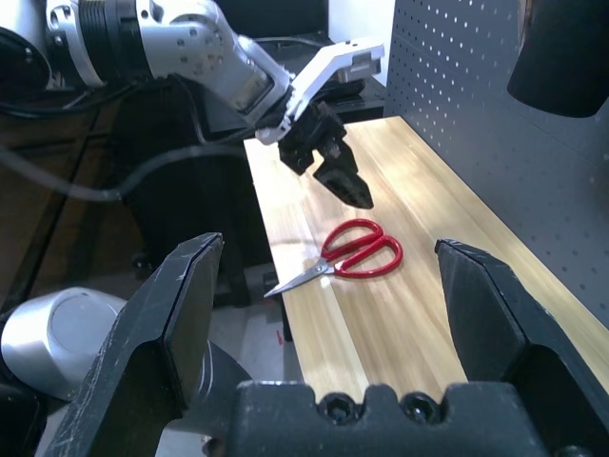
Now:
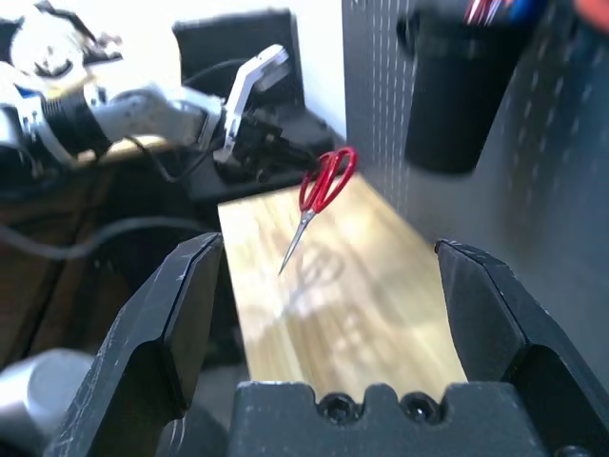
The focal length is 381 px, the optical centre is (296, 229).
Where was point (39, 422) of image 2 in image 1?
[63, 366]
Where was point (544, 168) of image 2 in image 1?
out of view
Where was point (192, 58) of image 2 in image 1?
out of view
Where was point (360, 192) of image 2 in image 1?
[401, 136]
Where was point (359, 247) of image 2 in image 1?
[403, 195]
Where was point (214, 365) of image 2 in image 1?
[223, 305]
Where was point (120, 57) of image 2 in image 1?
out of view
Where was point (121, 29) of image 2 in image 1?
out of view
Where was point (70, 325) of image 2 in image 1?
[76, 255]
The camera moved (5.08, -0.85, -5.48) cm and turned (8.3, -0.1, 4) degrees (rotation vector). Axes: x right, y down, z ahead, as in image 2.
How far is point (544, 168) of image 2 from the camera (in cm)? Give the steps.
In image 1: out of view, so can't triangulate
Estimated depth ≈ 32.8 cm
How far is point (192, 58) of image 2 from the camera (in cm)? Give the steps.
In image 1: out of view, so can't triangulate
Estimated depth ≈ 163.8 cm
